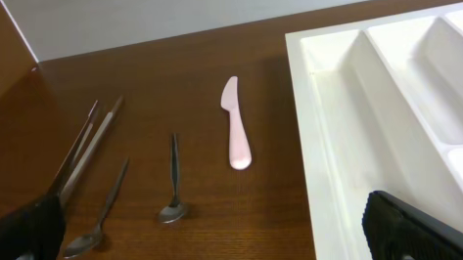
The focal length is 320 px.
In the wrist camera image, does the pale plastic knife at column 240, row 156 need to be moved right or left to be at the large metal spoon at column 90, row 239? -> left
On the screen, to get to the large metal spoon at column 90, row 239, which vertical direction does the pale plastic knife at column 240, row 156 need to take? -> down
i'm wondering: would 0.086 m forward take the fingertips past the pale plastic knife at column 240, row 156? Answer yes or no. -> no
